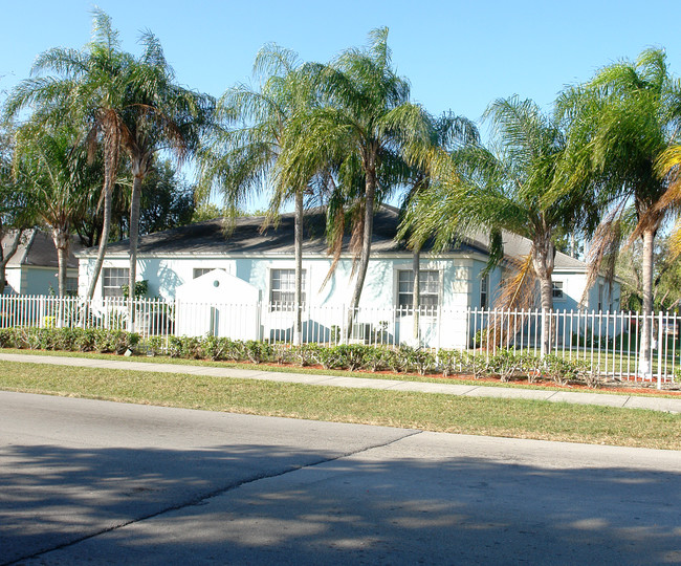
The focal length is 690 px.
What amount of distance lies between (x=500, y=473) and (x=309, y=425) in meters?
3.32

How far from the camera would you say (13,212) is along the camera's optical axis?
26469mm

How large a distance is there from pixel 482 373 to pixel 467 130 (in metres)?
7.01

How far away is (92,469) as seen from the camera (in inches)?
261

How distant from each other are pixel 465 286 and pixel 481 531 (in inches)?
628

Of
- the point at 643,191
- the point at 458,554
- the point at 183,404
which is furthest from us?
the point at 643,191

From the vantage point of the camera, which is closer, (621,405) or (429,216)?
(621,405)

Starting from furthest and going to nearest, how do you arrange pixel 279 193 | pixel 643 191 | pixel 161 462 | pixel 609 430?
pixel 279 193, pixel 643 191, pixel 609 430, pixel 161 462

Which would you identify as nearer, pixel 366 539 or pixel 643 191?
pixel 366 539

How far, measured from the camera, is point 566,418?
10141 millimetres

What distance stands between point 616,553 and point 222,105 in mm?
16704

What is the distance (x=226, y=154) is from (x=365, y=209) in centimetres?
416

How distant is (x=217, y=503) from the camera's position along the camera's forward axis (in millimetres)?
5629

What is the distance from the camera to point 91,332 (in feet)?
60.7

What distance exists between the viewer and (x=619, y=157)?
13.6 m

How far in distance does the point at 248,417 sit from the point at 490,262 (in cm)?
907

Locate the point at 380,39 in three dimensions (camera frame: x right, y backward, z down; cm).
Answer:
(105, -1794, -636)

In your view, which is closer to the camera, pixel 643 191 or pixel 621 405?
pixel 621 405

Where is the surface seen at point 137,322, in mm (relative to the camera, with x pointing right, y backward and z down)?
(-6893, -23359, 1336)

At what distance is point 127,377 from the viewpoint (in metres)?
13.9

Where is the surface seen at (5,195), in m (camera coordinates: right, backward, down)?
(-12.58, -25.81, -3.29)

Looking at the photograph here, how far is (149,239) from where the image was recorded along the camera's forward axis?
2791 cm

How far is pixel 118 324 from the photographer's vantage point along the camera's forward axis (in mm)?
19266
